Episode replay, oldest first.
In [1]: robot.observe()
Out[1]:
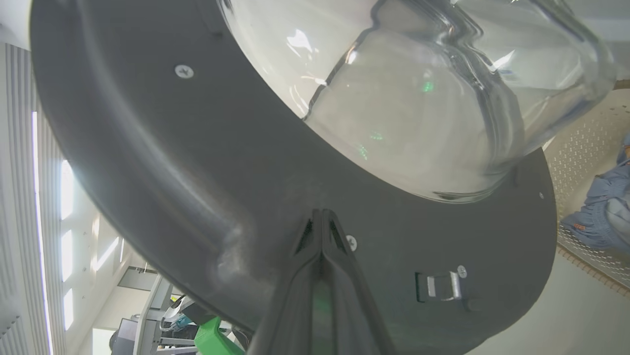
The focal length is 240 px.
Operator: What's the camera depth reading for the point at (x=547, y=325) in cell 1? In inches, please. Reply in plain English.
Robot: The point at (x=547, y=325) in cell 1 lies at roughly 16.2 inches from the camera.
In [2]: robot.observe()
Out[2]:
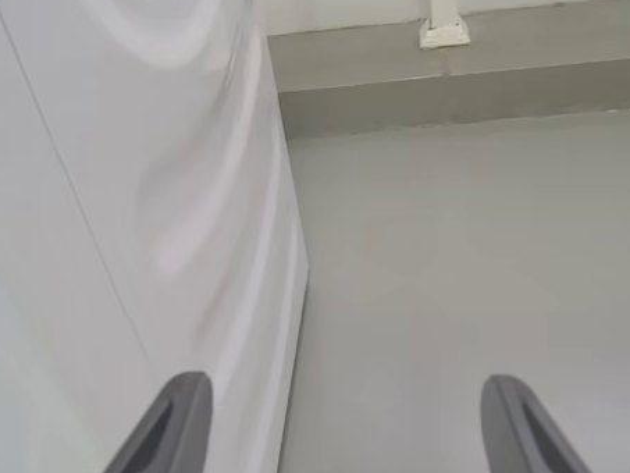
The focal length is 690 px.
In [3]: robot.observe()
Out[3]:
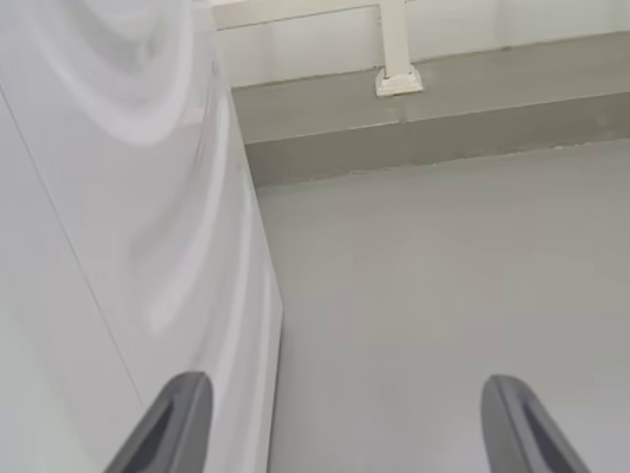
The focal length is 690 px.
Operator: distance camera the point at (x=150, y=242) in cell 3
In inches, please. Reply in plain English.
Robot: In camera coordinates, the point at (x=150, y=242) in cell 3 has a depth of 15.1 inches.
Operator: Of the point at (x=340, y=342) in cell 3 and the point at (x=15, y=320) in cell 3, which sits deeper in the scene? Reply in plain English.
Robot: For the point at (x=340, y=342) in cell 3 versus the point at (x=15, y=320) in cell 3, the deeper object is the point at (x=340, y=342) in cell 3.
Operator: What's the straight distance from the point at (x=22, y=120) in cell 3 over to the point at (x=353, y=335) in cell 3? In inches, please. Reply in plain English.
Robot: The direct distance between the point at (x=22, y=120) in cell 3 and the point at (x=353, y=335) in cell 3 works out to 20.9 inches.
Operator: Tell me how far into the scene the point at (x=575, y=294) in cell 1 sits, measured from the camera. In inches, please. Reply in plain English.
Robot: The distance from the camera to the point at (x=575, y=294) in cell 1 is 15.4 inches.
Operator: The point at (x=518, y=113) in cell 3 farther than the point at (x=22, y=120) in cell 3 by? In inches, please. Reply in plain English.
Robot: The depth offset of the point at (x=518, y=113) in cell 3 relative to the point at (x=22, y=120) in cell 3 is 30.4 inches.
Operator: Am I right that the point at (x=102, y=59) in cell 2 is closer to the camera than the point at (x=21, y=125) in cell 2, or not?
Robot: no
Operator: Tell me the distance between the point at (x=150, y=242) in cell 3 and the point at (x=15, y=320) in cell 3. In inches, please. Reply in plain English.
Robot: The vector from the point at (x=150, y=242) in cell 3 to the point at (x=15, y=320) in cell 3 has a length of 5.6 inches.
